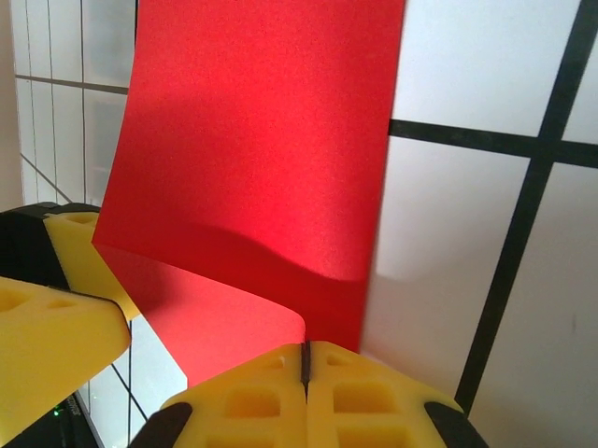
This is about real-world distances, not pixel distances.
(1) I want to know how far the point at (519, 28) is from the point at (92, 58). No need to be exact. Say it as you would aloud.
Solution: Twenty-seven centimetres.
(2) Tell me if the point at (456, 39) is farther away than the point at (219, 226). (yes/no)
Solution: No.
(3) Is the point at (92, 58) at a shallower depth than the point at (581, 215)? (yes/no)
Solution: No.
(4) Between the point at (410, 263) and the point at (381, 49), what's the distance? No need to be exact. Say it as you would aloud.
Solution: Five centimetres.
(5) Not the pixel distance, the real one: how far is the point at (581, 215) from the point at (219, 226)? No need to be exact. Say it as you would aloud.
Solution: Ten centimetres.
